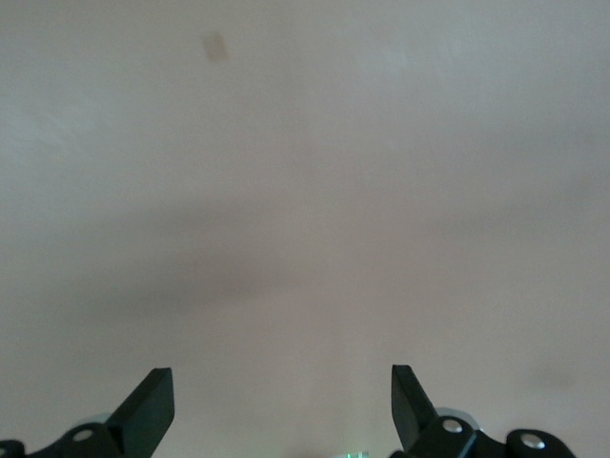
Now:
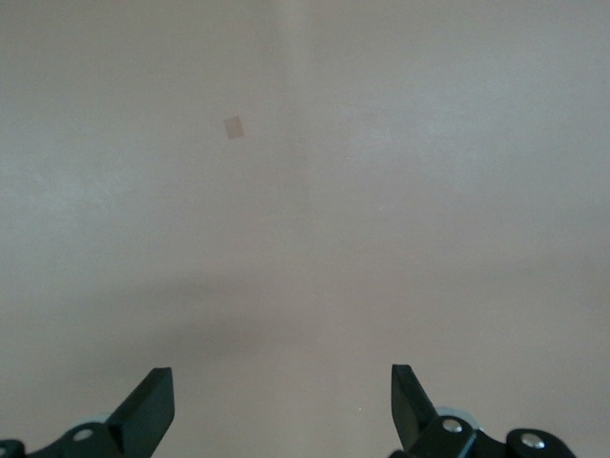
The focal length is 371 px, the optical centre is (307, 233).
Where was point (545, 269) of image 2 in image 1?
[569, 213]
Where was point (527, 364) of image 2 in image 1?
[538, 312]
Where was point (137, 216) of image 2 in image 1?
[108, 159]
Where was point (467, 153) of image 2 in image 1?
[494, 78]
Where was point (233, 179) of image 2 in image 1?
[217, 114]
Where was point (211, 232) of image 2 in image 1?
[195, 177]
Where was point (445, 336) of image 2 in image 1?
[455, 285]
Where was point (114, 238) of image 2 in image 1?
[84, 185]
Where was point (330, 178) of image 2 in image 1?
[332, 111]
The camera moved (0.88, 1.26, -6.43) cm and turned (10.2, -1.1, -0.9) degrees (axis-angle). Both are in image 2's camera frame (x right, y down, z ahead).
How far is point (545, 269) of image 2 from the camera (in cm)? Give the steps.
Match in image 1: (569, 213)
Lens distortion: small
Without the rotation = (569, 213) rotated by (-10.2, 1.1, 0.9) degrees = (582, 284)
Shift in x = 582 - 545 = 37 px
Pixels from centre = 582 - 307 = 275 px
Depth = (focal length × move right - pixels from centre × move ahead) / shift = (371 × 0.88 - 275 × (-6.43)) / 37 = (326.48 - (-1768.25)) / 37 = 2094.73 / 37 = 56.6 cm
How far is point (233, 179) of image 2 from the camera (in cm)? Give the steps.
Match in image 1: (217, 114)
Lens distortion: small
Without the rotation = (217, 114) rotated by (-10.2, 1.1, 0.9) degrees = (229, 183)
Shift in x = 229 - 233 = -4 px, too small to triangulate
Depth ≈ 54.1 cm
